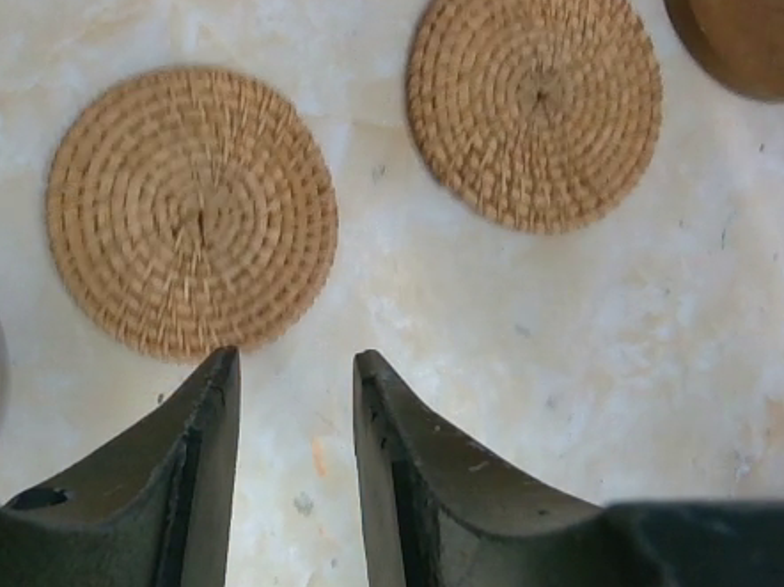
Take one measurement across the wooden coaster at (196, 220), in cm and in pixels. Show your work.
True size ≈ 9.5 cm
Opposite edges: (50, 241), (330, 183)
Apparent size = √((330 - 50)² + (241 - 183)²) = 286 px
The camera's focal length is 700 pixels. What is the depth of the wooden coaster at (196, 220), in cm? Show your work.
Depth = focal length · true size / apparent size = 700 · 9.5 / 286 = 23.3 cm
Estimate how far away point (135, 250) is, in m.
0.228
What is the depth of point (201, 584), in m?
0.089
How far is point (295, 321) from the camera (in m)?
0.244
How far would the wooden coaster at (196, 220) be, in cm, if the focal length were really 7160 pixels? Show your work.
Depth = focal length · true size / apparent size = 7160 · 9.5 / 286 = 237.8 cm
